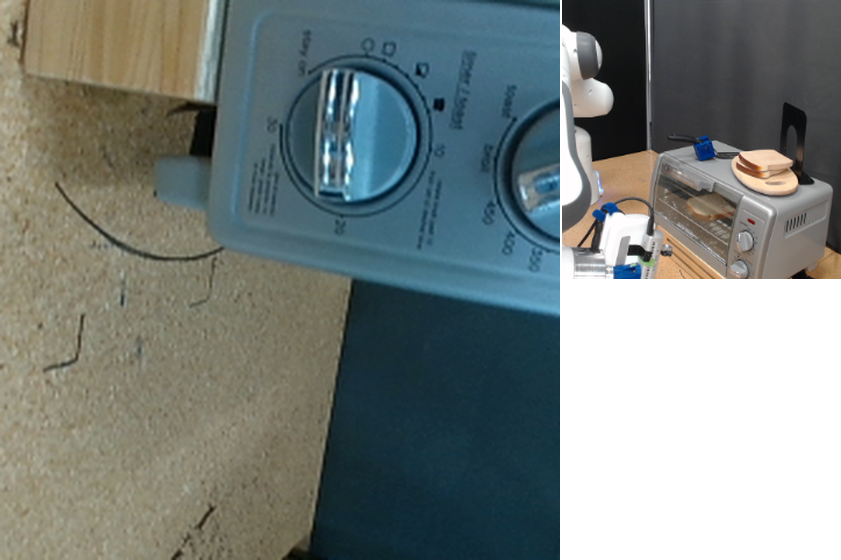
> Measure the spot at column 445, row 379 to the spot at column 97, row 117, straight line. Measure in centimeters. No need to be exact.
~38 centimeters.
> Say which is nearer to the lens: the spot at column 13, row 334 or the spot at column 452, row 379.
The spot at column 13, row 334.
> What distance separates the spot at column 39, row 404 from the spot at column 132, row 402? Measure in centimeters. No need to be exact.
~6 centimeters.
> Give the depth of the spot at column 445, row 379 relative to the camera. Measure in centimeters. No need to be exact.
~59 centimeters.
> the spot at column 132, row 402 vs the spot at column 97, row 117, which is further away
The spot at column 132, row 402.
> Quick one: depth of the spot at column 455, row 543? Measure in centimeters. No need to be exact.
~59 centimeters.
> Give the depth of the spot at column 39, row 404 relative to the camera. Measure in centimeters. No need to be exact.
~30 centimeters.
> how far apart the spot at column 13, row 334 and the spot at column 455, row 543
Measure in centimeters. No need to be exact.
~43 centimeters.
